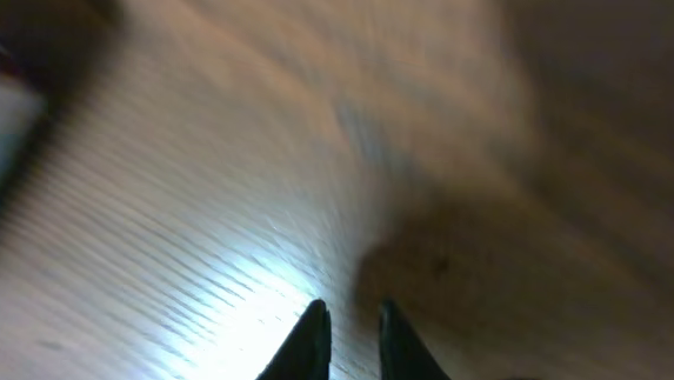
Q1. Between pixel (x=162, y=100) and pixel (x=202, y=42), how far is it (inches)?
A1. 0.9 inches

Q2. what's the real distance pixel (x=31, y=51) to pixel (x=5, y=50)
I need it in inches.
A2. 0.4 inches

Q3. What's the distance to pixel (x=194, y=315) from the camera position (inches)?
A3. 4.7 inches

